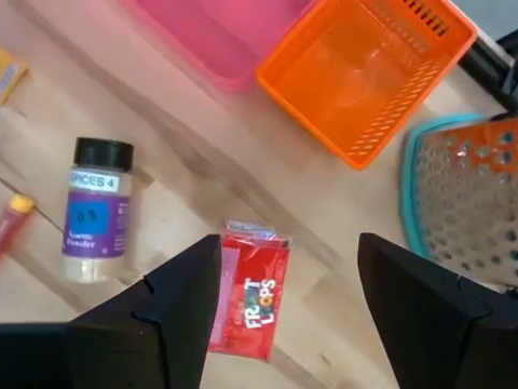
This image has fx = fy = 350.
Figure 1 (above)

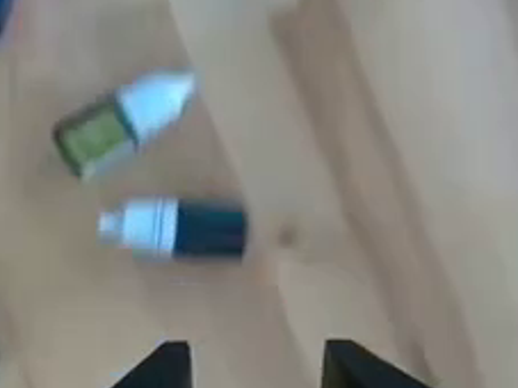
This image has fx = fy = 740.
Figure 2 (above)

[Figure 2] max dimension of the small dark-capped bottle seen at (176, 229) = 1.9 inches
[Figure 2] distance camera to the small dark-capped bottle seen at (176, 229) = 9.4 inches
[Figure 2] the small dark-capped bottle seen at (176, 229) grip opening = 0.7 inches
